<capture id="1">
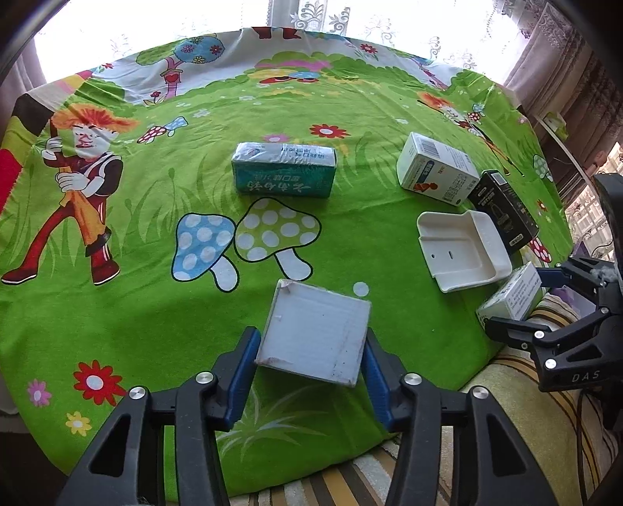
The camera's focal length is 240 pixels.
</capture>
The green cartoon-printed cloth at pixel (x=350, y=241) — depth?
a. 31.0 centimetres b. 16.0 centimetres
b. 16.0 centimetres
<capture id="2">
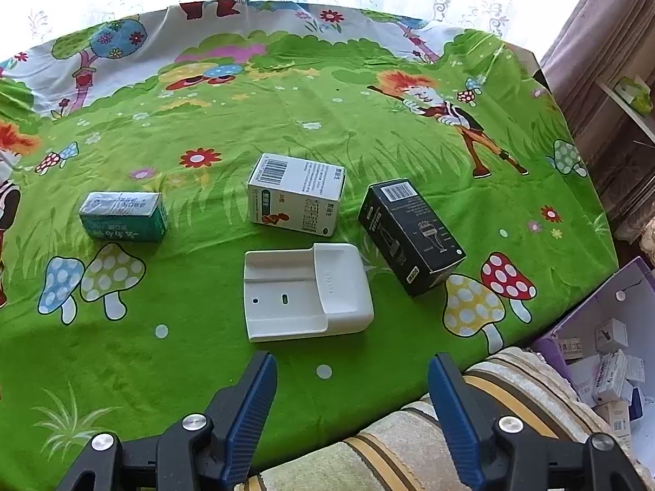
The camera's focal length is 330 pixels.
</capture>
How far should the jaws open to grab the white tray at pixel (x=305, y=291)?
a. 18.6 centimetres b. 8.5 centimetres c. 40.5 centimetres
b. 8.5 centimetres
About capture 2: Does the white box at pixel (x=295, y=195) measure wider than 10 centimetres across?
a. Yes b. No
b. No
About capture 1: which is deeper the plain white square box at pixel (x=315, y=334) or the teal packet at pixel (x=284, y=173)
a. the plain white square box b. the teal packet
b. the teal packet
